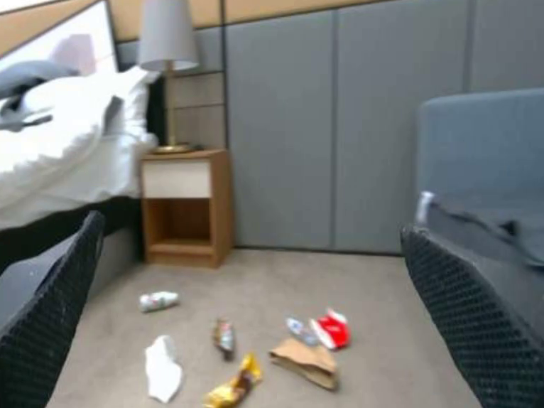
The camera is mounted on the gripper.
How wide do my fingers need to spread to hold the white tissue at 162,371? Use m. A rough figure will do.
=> The true width of the white tissue at 162,371 is 0.10 meters.
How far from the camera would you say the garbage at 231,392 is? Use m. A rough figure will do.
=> The z-distance from the camera to the garbage at 231,392 is 0.87 meters.
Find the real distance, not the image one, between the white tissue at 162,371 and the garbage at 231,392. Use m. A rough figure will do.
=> The distance from the white tissue at 162,371 to the garbage at 231,392 is 0.21 meters.
